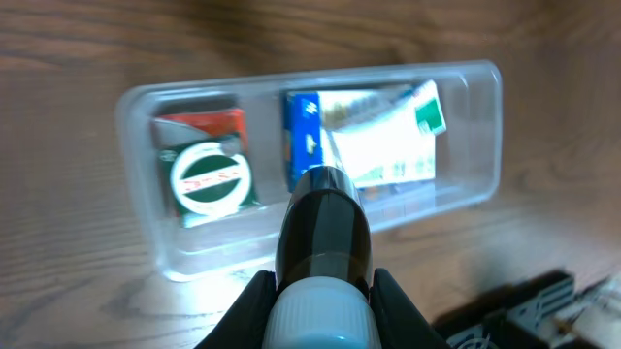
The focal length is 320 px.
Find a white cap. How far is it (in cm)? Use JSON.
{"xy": [322, 318], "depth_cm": 6.8}
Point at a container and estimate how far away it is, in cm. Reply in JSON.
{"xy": [229, 243], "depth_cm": 32.2}
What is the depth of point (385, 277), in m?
0.085
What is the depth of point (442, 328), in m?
0.458
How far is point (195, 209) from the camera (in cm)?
23.9
